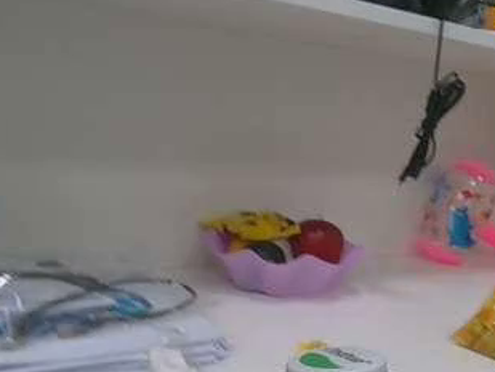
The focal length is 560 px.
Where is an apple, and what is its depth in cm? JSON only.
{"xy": [319, 238], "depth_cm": 73.9}
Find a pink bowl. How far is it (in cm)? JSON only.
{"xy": [305, 278], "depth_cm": 67.9}
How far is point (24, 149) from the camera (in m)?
0.63
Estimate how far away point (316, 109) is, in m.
0.82
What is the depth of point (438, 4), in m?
0.65
